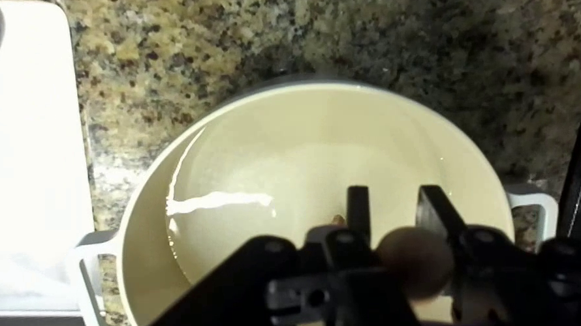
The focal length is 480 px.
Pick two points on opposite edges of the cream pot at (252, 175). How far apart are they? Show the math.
Actual size ≈ 23.8 cm
Edge pixels: (81, 244), (475, 145)
Size in the image = sqrt((475 - 81)^2 + (244 - 145)^2) = 406 px
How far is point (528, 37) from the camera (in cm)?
35.8
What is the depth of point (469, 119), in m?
0.379
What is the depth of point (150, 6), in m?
0.332
